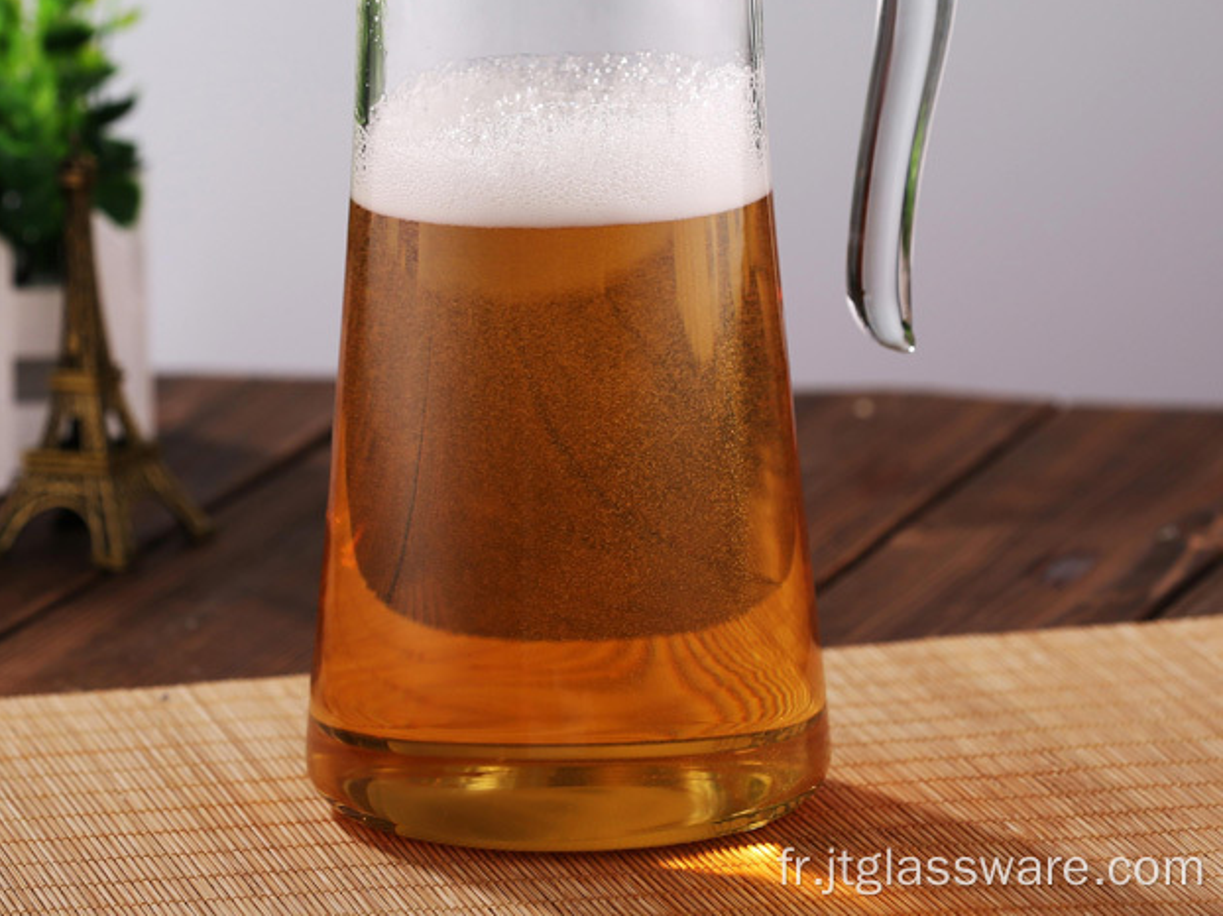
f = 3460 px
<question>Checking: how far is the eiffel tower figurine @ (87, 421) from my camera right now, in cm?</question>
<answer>99.1</answer>
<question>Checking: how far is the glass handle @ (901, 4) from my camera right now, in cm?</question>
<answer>74.8</answer>
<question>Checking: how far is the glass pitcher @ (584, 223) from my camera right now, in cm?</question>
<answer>70.5</answer>
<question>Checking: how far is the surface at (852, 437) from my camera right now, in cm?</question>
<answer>106.4</answer>
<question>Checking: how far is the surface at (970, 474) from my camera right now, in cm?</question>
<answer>102.4</answer>
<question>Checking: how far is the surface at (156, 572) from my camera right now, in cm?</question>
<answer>95.6</answer>
